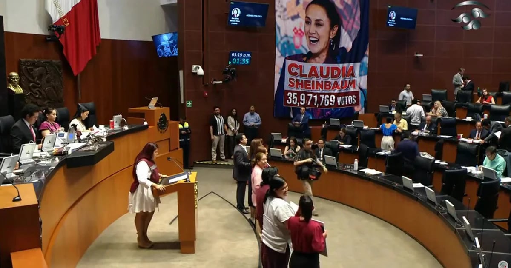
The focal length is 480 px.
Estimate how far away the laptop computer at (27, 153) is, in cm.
562.9
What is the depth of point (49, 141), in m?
6.383
